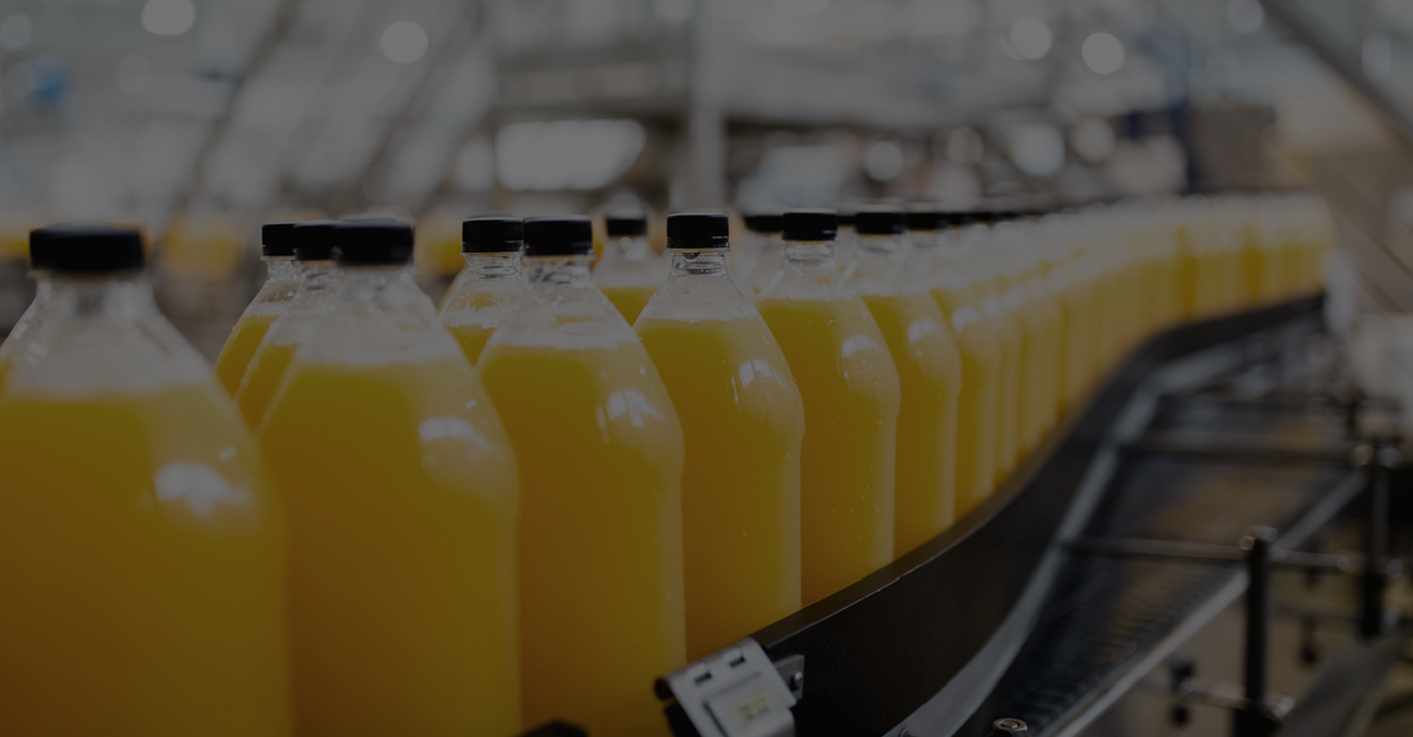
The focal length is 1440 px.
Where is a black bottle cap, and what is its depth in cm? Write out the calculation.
Location: (87, 247)
Opposite edges: (30, 246), (145, 254)
Size in the image = sqrt((145 - 30)^2 + (254 - 246)^2) = 115 px
Actual size ≈ 4.3 cm
Distance from the camera = focal length * actual size / size in the image = 1440 * 4.3 / 115 = 53.8 cm
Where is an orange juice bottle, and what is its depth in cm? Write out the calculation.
Location: (589, 493)
Opposite edges: (560, 221), (615, 730)
Size in the image = sqrt((615 - 560)^2 + (730 - 221)^2) = 512 px
Actual size ≈ 22.5 cm
Distance from the camera = focal length * actual size / size in the image = 1440 * 22.5 / 512 = 63.3 cm
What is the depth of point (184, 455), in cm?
54.2
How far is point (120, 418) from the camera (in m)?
0.542
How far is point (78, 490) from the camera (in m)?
0.536
